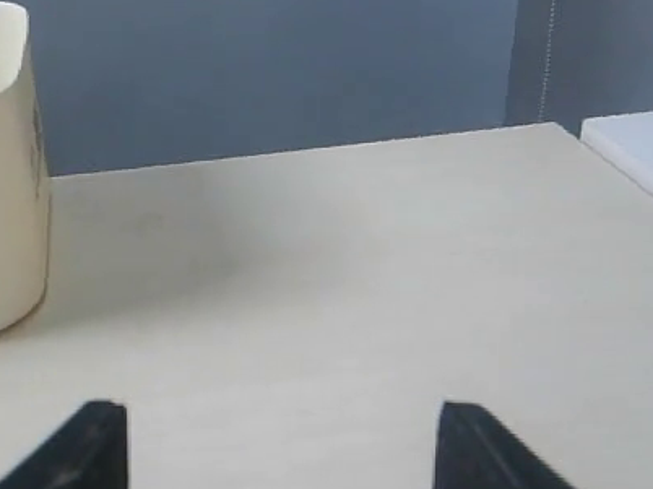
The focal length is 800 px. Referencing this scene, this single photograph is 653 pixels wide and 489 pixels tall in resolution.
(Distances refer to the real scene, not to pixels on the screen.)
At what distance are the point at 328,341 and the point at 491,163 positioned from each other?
26.5cm

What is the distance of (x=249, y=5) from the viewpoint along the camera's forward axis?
2.959 ft

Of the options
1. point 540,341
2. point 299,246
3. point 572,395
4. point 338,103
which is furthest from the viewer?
point 338,103

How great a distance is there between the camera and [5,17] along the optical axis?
56.5 cm

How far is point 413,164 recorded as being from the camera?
0.65 m

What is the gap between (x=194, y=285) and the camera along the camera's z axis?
504mm

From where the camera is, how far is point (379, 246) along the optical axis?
0.54 metres

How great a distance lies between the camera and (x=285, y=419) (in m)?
0.40

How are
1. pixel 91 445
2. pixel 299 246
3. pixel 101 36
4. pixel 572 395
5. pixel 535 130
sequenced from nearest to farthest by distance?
1. pixel 91 445
2. pixel 572 395
3. pixel 299 246
4. pixel 535 130
5. pixel 101 36

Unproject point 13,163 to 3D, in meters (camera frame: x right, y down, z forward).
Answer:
(-0.170, -0.044, 0.430)

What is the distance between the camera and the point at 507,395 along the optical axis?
414mm

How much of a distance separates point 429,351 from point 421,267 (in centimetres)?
8.7

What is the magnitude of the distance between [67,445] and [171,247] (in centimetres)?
45.3

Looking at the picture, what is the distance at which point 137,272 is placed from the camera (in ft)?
1.70

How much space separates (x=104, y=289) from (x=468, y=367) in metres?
0.23

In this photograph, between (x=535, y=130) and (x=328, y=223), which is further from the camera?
(x=535, y=130)

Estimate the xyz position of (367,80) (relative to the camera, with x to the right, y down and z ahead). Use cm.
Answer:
(5.0, -19.7, 96.6)

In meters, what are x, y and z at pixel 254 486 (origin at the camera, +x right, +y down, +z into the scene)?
(-0.033, 0.110, 0.362)

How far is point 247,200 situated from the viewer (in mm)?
603

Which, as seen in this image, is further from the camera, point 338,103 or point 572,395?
point 338,103

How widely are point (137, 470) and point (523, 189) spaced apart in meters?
0.37

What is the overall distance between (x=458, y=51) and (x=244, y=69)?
257 millimetres
